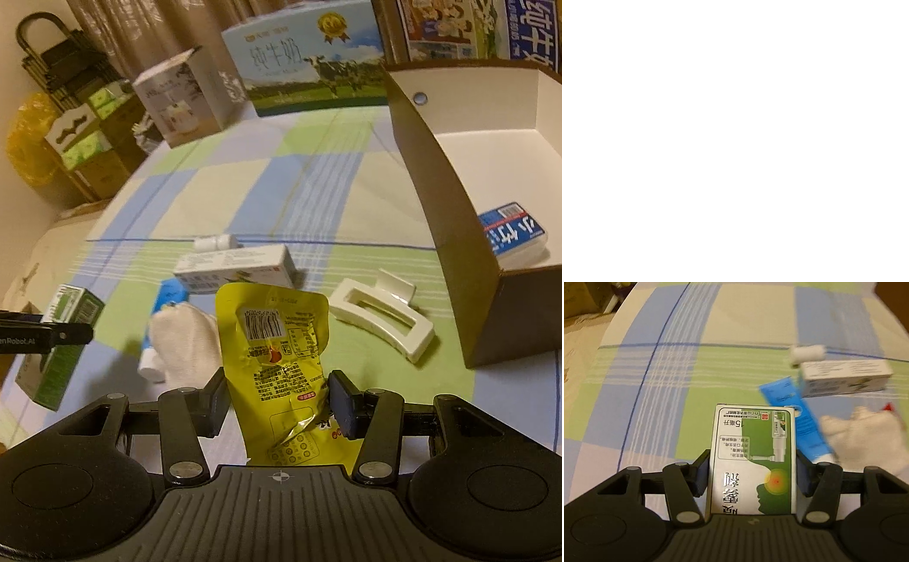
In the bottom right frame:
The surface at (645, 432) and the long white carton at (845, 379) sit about 24.7 centimeters from each other.
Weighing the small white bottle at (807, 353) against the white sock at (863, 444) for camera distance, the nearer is the white sock.
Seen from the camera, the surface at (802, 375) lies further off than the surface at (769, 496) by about 11.6 centimeters.
